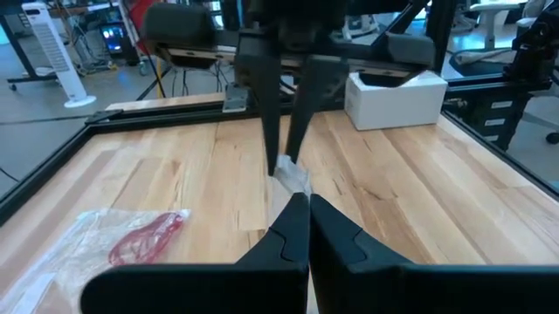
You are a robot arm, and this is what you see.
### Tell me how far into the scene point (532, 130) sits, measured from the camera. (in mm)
1852 mm

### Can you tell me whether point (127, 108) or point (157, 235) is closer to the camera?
point (157, 235)

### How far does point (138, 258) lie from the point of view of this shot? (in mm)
316 mm

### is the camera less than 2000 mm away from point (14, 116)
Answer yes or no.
no

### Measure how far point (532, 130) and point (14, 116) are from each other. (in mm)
4575 mm

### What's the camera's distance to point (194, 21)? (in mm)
167 mm

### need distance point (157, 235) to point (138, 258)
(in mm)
34 mm

